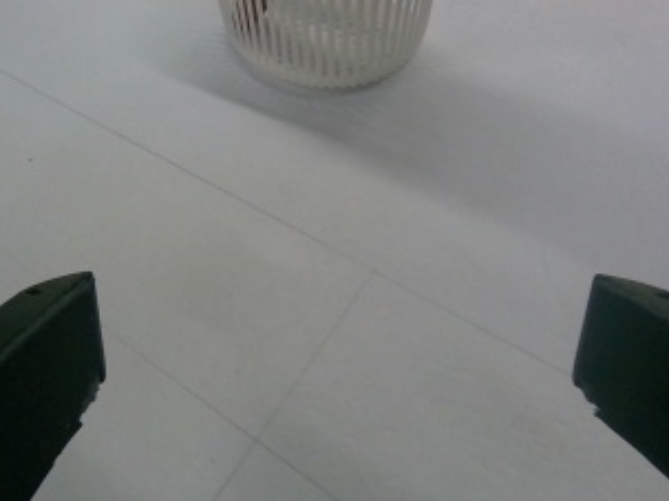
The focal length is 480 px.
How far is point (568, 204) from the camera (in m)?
0.24
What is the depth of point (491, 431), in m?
0.19
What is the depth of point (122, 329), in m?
0.22
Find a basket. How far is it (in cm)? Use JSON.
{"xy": [327, 38], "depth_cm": 25.1}
